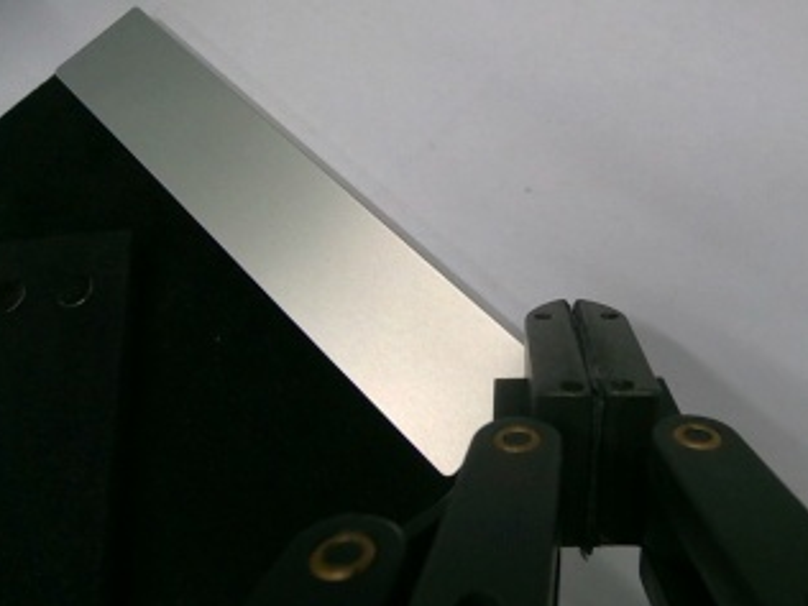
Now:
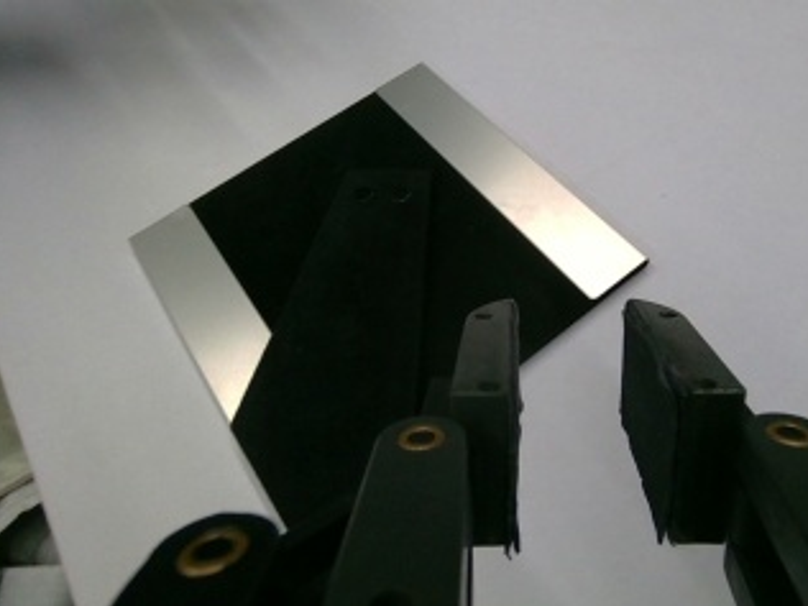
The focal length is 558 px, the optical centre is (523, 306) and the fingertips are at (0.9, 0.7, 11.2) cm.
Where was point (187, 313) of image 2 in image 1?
out of view
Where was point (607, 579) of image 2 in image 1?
out of view
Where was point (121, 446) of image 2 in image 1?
out of view
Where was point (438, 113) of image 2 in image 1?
[163, 103]
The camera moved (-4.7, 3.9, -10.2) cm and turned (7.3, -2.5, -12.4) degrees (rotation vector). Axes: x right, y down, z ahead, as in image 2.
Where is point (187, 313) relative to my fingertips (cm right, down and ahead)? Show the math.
In image 1: out of view, so can't triangulate
Estimated depth ≈ 22.7 cm
Right of the camera = (x - centre x) × depth / focal length = (187 - 523) × 22.7 / 558 = -13.7 cm
Down from the camera = (y - centre y) × depth / focal length = (313 - 306) × 22.7 / 558 = 0.3 cm
From the fingertips = (right, down, depth) - fingertips = (-13.7, 0.3, 22.7) - (0.9, 0.7, 11.2) = (-14.6, -0.4, 11.5) cm
Is that point where the fingertips would close? no
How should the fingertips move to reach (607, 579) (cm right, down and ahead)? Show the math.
In image 1: out of view, so can't triangulate
Estimated depth ≈ 17.1 cm
Right of the camera = (x - centre x) × depth / focal length = (607 - 523) × 17.1 / 558 = 2.6 cm
Down from the camera = (y - centre y) × depth / focal length = (579 - 306) × 17.1 / 558 = 8.4 cm
From the fingertips = (right, down, depth) - fingertips = (2.6, 8.4, 17.1) - (0.9, 0.7, 11.2) = (1.7, 7.7, 5.9) cm
Is that point where the fingertips would close? no
